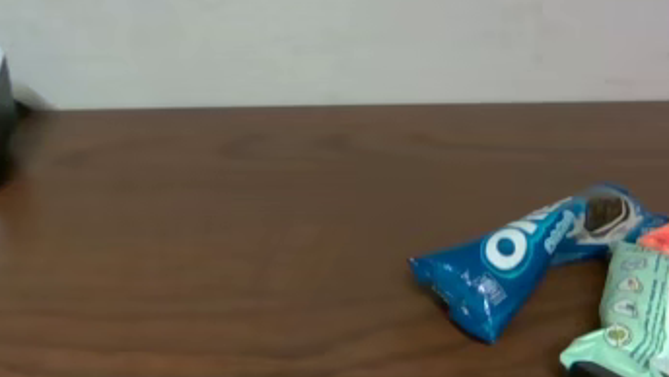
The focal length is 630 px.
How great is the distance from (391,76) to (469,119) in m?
0.082

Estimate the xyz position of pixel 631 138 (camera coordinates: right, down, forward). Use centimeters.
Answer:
(25.1, -4.3, 59.6)

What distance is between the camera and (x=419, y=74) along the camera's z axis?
620 mm

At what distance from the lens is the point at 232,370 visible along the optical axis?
0.320 metres

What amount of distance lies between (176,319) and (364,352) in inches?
4.16

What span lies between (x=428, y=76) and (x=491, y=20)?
7.2 centimetres

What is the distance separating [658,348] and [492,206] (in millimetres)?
177

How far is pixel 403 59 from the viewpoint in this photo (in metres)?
0.609

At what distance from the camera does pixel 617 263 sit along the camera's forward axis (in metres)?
0.383

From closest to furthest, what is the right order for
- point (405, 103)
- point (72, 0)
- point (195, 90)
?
point (72, 0)
point (195, 90)
point (405, 103)

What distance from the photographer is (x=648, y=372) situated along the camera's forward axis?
0.314 m

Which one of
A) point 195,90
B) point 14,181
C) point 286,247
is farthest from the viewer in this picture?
point 195,90

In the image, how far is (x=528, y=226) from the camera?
0.384 m

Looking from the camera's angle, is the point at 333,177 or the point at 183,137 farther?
the point at 183,137

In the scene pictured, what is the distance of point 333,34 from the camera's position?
58.4cm

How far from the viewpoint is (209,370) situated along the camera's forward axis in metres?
0.318

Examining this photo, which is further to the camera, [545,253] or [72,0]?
[72,0]

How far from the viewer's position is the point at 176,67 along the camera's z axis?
0.572m

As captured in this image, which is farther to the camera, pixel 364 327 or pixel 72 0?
pixel 72 0

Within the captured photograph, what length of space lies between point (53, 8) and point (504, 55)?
1.362 ft

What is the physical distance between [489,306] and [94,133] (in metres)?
0.372

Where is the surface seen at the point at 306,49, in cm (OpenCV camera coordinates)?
(-2.8, -12.8, 58.7)

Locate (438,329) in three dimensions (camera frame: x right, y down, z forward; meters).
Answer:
(0.056, 0.078, 0.363)
